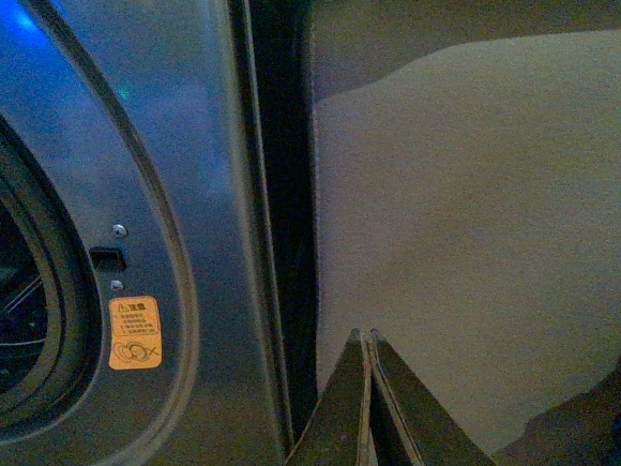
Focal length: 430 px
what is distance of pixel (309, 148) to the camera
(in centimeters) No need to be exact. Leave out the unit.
22
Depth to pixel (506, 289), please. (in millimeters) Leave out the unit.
243
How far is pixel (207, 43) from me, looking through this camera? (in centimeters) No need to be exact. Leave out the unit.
18
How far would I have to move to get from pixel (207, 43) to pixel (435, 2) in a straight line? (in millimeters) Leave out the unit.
99
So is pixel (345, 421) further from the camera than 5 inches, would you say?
nope
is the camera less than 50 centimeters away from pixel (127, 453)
yep
